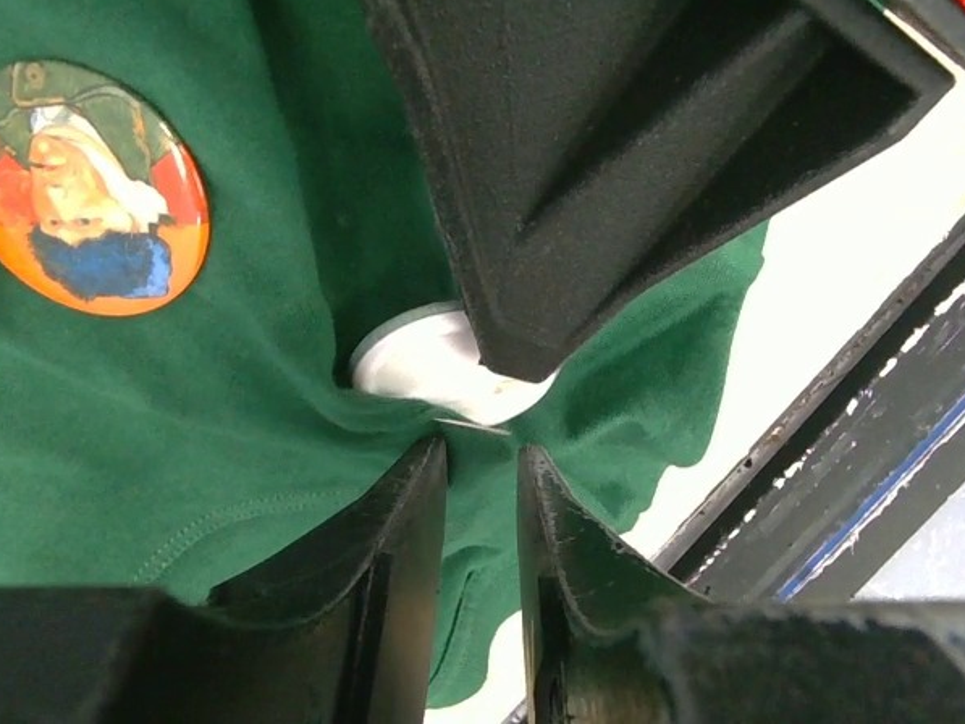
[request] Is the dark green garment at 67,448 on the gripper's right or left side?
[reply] left
